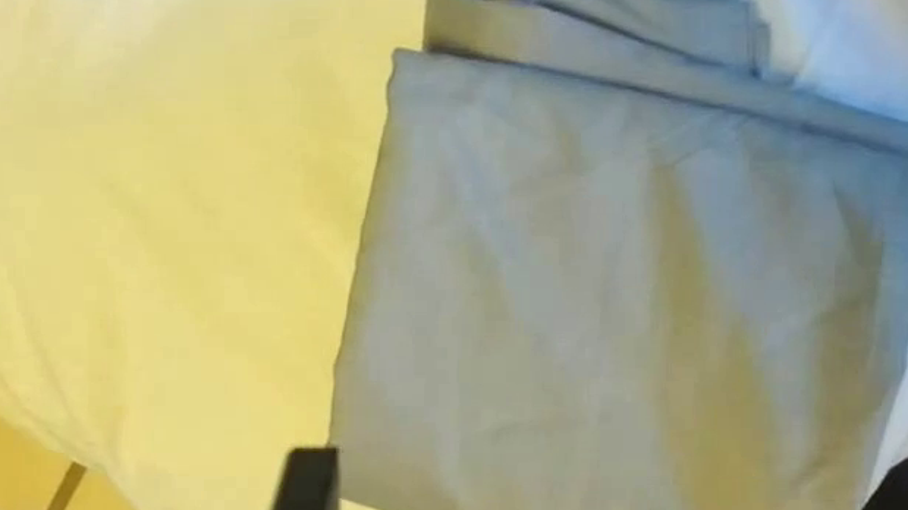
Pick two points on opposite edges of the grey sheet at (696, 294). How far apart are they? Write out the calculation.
Physical size ≈ 20.6 cm
Endpoints: (365, 232), (907, 334)
Size in the image = √((907 - 365)² + (334 - 232)²) = 552 px
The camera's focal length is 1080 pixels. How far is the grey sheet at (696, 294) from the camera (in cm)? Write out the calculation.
Depth = focal length × physical size / size in the image = 1080 × 20.6 / 552 = 40.3 cm
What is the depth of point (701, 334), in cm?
40.3
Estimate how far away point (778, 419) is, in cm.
40.4
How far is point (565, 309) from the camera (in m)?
0.403
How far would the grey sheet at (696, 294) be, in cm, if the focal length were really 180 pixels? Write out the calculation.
Depth = focal length × physical size / size in the image = 180 × 20.6 / 552 = 6.7 cm
